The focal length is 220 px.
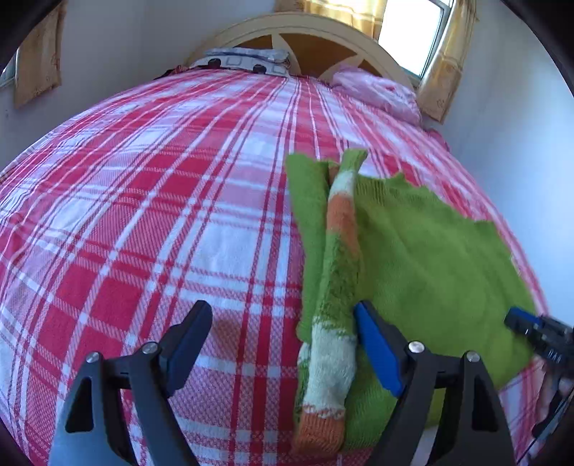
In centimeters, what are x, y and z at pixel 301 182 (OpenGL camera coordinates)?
(1.7, 5.3, -18.0)

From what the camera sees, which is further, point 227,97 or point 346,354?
point 227,97

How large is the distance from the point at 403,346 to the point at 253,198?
160 millimetres

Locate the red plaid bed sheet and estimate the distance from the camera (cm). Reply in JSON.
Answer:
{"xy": [143, 214], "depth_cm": 14.9}

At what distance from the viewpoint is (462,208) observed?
32.2cm

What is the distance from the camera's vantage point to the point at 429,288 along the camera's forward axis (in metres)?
0.140

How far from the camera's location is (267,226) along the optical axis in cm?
17.0

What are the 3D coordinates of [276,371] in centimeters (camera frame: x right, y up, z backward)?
(-0.3, -6.7, -10.3)

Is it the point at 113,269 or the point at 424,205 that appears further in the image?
the point at 424,205

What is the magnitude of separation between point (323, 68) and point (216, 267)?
1.616 meters

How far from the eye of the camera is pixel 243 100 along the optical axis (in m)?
0.421

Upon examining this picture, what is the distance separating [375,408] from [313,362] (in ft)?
0.158

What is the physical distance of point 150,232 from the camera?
0.461 ft

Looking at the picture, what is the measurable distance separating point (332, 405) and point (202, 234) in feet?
0.442

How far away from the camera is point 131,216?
146 millimetres

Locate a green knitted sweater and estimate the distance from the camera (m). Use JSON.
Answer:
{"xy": [423, 251], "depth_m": 0.172}

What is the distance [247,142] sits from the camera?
0.258 metres

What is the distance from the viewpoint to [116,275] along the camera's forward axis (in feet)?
0.367

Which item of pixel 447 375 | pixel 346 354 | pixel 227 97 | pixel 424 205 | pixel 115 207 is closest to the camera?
pixel 447 375
